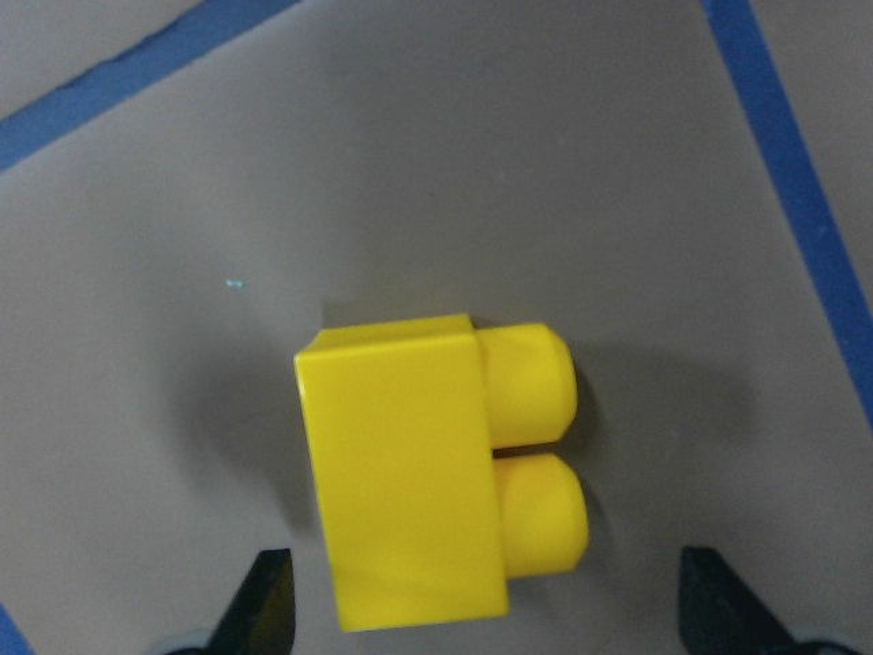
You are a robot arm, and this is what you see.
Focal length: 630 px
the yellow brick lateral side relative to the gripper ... left
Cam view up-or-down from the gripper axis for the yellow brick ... up
